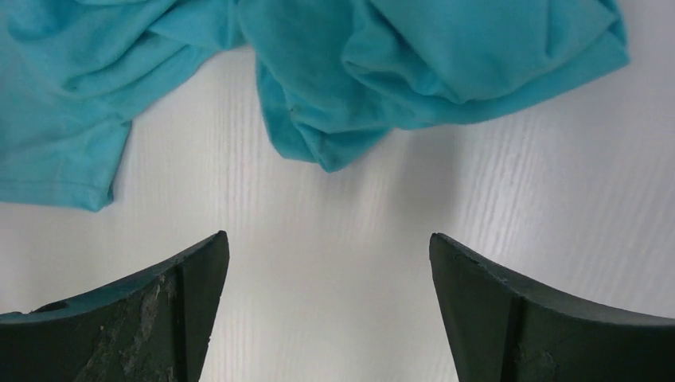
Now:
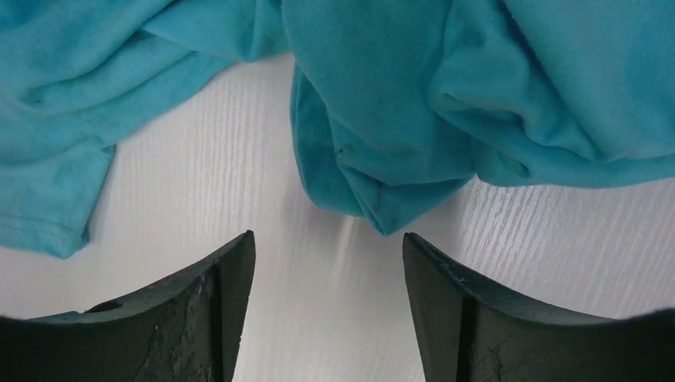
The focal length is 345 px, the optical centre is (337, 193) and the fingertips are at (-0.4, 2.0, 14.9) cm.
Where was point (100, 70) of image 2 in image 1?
[119, 62]
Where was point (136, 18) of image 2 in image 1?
[143, 22]
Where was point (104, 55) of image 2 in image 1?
[121, 51]
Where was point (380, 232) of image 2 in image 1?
[326, 171]
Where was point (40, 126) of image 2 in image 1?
[75, 108]
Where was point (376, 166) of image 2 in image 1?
[317, 119]
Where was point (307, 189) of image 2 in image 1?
[273, 144]
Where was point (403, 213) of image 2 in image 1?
[343, 154]
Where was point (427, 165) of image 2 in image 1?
[352, 116]
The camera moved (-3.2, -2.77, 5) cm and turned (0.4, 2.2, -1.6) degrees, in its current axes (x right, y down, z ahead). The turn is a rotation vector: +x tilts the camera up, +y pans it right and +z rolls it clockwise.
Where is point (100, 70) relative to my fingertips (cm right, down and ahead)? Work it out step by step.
Same point in image 1: (119, 62)
Lens distortion: small
Corrected for the turn = (119, 62) rotated by (-0.4, -2.2, 1.6) degrees = (104, 55)
Parallax in y = 55 − 70 = -15 px
Pixels from centre = 55 − 193 = -138 px
Depth = (focal length × move down − pixels from centre × move ahead) ÷ parallax = (345 × (-2.77) − (-138) × 5) ÷ (-15) = (-955.65 − (-690)) ÷ (-15) = -265.65 ÷ (-15) = 17.7 cm
Right of the camera ≈ -12.3 cm
Down from the camera ≈ -6.4 cm
From the fingertips = (right, down, depth) − fingertips = (-12.3, -6.4, 17.7) − (-0.4, 2.0, 14.9) = (-11.9, -8.4, 2.8) cm
If I closed now, would that point be between the fingertips? no
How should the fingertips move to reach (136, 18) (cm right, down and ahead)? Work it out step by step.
Same point in image 1: (143, 22)
Lens distortion: small
Corrected for the turn = (143, 22) rotated by (-0.4, -2.2, 1.6) degrees = (131, 16)
Parallax in x = 131 − 136 = -5 px, too small to triangulate
Depth ≈ 15.5 cm
Right of the camera ≈ -9.2 cm
Down from the camera ≈ -8.0 cm
From the fingertips = (right, down, depth) − fingertips = (-9.2, -8.0, 15.5) − (-0.4, 2.0, 14.9) = (-8.8, -10.0, 0.6) cm
If I closed now, would that point be between the fingertips? no
